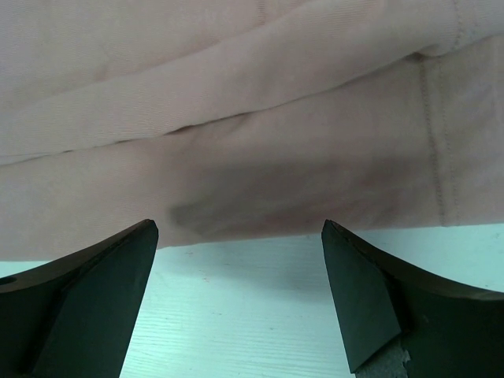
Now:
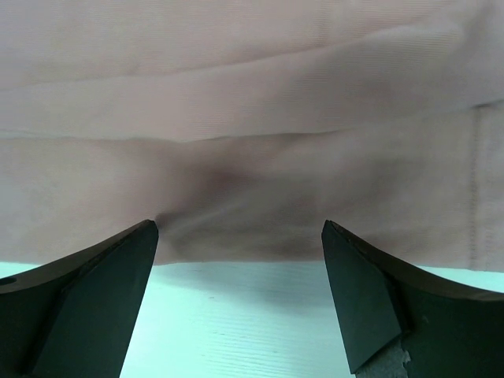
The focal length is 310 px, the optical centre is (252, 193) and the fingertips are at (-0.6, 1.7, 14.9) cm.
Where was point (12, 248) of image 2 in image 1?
[21, 247]
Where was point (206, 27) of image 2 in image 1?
[158, 24]
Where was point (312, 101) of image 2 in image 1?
[259, 79]
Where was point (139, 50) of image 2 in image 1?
[105, 54]
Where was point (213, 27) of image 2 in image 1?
[163, 23]
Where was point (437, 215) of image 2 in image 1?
[403, 174]
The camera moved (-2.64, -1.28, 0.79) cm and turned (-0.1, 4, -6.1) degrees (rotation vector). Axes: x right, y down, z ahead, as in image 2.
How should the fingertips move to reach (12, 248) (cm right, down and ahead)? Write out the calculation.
Same point in image 1: (21, 247)
Lens distortion: small
Without the rotation = (21, 247) rotated by (0.1, -4, 6.1) degrees = (-19, 222)
Disparity in x = -19 − 12 = -31 px
Pixels from centre = -19 − 252 = -271 px
Depth = (focal length × move right − pixels from centre × move ahead) ÷ disparity = (310 × (-2.64) − (-271) × 0.79) ÷ (-31) = (-818.4 − (-214.09)) ÷ (-31) = -604.31 ÷ (-31) = 19.5 cm
Right of the camera ≈ -15.3 cm
Down from the camera ≈ 3.5 cm
Offset = (right, down, depth) − fingertips = (-15.3, 3.5, 19.5) − (-0.6, 1.7, 14.9) = (-14.7, 1.8, 4.6) cm
Between the fingers? no
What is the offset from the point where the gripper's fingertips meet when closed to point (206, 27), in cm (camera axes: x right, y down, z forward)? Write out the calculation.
Same point in image 1: (158, 24)
Lens distortion: small
Without the rotation = (158, 24) rotated by (0.1, -4, 6.1) degrees = (153, 9)
Disparity in x = 153 − 206 = -53 px
Pixels from centre = 153 − 252 = -99 px
Depth = (focal length × move right − pixels from centre × move ahead) ÷ disparity = (310 × (-2.64) − (-99) × 0.79) ÷ (-53) = (-818.4 − (-78.21)) ÷ (-53) = -740.19 ÷ (-53) = 14.0 cm
Right of the camera = (x − centre x) × depth ÷ focal length = (206 − 252) × 14.0 ÷ 310 = -2.1 cm
Down from the camera = (y − centre y) × depth ÷ focal length = (27 − 193) × 14.0 ÷ 310 = -7.5 cm
Offset = (right, down, depth) − fingertips = (-2.1, -7.5, 14.0) − (-0.6, 1.7, 14.9) = (-1.5, -9.2, -0.9) cm
Between the fingers? no
